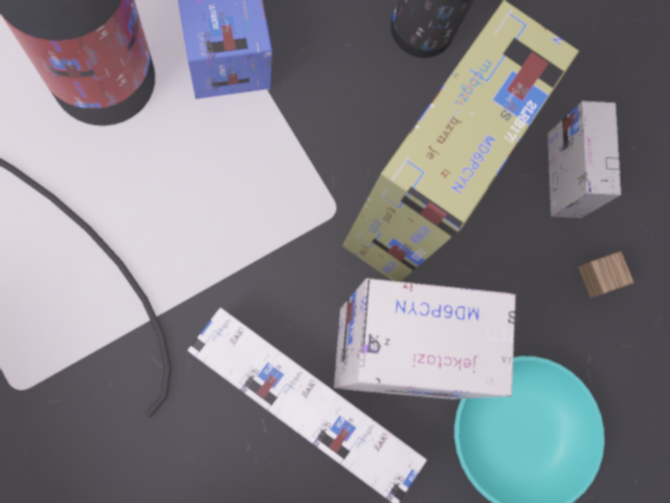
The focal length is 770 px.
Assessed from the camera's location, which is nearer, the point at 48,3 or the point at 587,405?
the point at 48,3

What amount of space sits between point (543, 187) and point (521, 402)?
0.190 metres

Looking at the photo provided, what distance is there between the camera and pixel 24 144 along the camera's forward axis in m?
0.641

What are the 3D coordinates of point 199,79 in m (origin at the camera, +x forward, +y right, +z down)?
(0.624, -0.110, -0.140)

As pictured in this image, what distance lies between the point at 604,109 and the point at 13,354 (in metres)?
0.510

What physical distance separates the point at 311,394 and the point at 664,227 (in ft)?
1.158

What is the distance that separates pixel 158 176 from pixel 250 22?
15.0 cm

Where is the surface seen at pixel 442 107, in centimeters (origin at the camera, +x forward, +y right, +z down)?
(46.2, 6.5, -8.7)

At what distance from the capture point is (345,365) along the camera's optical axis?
55.6 centimetres

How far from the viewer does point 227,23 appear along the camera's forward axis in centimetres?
59.9

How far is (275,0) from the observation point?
0.690 meters

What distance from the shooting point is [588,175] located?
1.982ft

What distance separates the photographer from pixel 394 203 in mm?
481

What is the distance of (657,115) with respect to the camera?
706mm

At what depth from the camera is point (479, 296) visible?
49.7cm

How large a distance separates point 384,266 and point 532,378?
15.4 centimetres

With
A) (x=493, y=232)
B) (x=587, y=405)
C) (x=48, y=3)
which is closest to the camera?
(x=48, y=3)

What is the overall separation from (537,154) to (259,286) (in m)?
0.275

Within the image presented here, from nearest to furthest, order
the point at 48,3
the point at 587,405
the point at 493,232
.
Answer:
the point at 48,3, the point at 587,405, the point at 493,232

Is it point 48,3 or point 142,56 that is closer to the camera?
point 48,3

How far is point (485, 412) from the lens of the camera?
631 millimetres

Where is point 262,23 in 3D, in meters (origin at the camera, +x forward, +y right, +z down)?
(0.602, -0.057, -0.179)

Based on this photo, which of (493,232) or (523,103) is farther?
(493,232)
